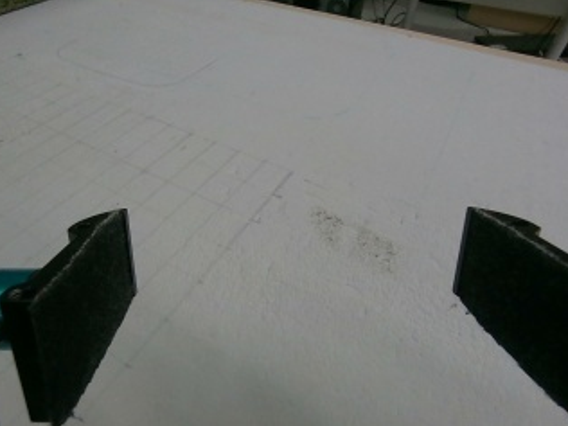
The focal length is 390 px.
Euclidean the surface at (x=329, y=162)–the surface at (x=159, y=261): 124 mm
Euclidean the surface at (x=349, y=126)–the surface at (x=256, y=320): 168 mm
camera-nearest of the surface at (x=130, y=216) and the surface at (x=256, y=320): the surface at (x=256, y=320)
